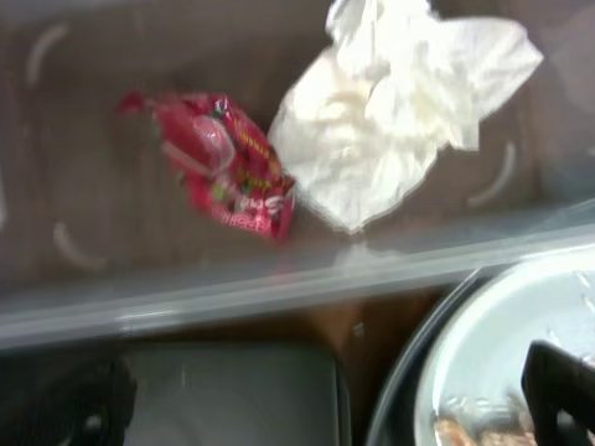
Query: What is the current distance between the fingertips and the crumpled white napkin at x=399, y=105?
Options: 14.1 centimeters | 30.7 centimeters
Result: 14.1 centimeters
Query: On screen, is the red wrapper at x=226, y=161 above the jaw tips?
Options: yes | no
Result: yes
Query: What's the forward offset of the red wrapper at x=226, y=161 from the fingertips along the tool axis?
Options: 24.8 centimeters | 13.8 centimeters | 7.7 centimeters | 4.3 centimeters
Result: 13.8 centimeters
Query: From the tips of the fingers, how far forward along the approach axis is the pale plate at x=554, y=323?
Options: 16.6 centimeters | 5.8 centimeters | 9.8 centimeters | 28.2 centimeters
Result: 9.8 centimeters
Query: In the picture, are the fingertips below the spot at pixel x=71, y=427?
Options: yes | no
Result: no
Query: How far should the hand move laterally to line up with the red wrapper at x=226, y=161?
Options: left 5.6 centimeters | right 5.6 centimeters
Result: left 5.6 centimeters
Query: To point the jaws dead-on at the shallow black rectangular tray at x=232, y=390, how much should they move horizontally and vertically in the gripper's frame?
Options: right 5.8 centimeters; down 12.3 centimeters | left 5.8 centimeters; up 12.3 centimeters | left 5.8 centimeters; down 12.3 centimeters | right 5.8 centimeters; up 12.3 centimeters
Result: left 5.8 centimeters; down 12.3 centimeters
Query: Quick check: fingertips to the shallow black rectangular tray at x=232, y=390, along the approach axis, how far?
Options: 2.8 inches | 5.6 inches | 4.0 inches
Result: 4.0 inches
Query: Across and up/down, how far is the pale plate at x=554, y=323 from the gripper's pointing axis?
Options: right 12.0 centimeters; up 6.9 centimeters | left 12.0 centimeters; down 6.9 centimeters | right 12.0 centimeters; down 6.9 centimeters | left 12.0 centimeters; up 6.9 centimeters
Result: right 12.0 centimeters; down 6.9 centimeters
